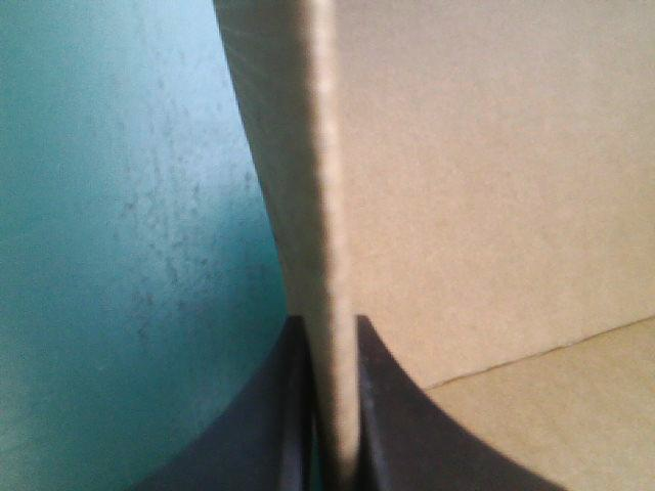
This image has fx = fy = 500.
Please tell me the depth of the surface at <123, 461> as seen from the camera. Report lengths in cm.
28.2 cm

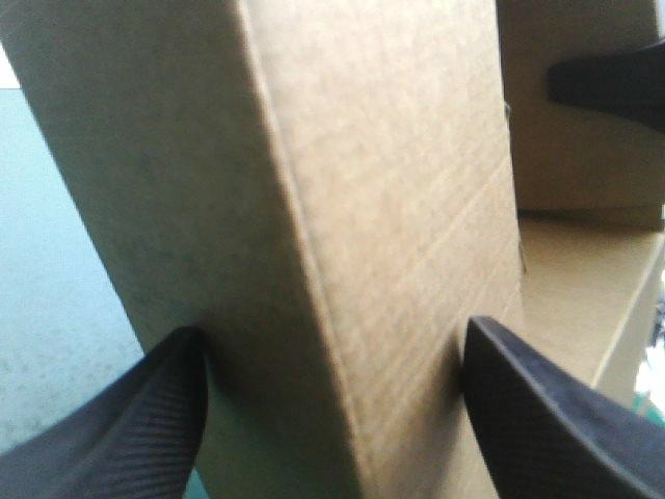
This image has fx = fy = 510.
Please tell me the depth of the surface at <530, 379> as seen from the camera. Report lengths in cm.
8.7 cm

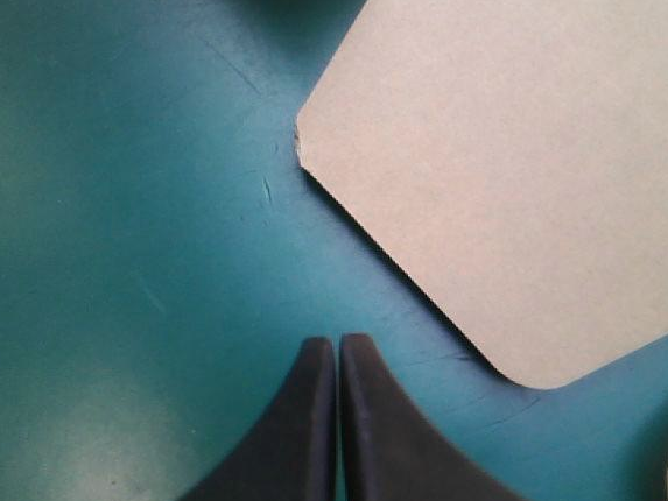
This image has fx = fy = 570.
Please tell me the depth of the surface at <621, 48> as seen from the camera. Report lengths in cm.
21.1 cm

